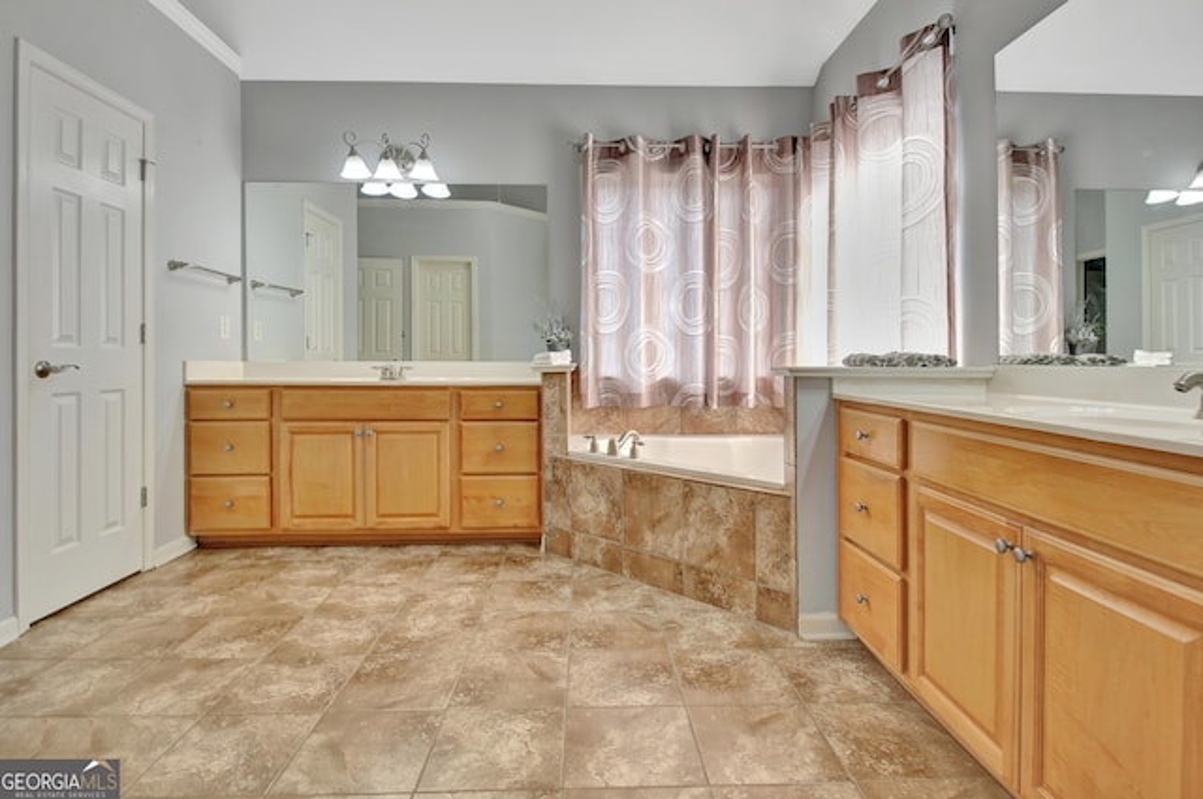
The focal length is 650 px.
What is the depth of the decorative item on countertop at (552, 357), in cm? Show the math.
Edge pixels: (532, 361), (571, 357)
Physical size ≈ 19.9 cm
Apparent size = √((571 - 532)² + (361 - 357)²) = 39 px
Depth = focal length · physical size / apparent size = 650 · 19.9 / 39 = 331.7 cm
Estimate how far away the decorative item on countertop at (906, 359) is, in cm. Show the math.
Edge pixels: (841, 360), (955, 360)
Physical size ≈ 38.6 cm
Apparent size = 955 - 841 = 114 px
Depth = focal length · physical size / apparent size = 650 · 38.6 / 114 = 220.1 cm
